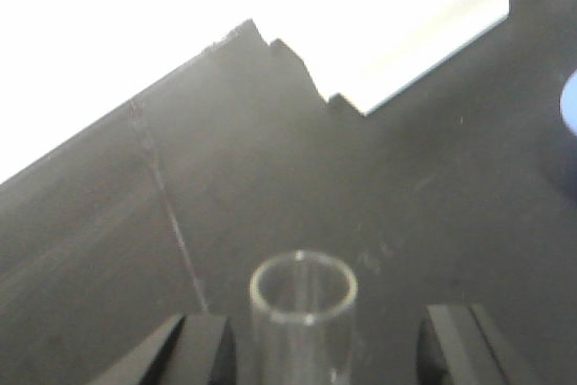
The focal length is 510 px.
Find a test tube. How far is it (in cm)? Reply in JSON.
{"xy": [301, 291], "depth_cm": 15.0}
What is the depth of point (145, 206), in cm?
42.4
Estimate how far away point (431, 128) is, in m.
0.338
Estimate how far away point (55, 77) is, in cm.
50.6
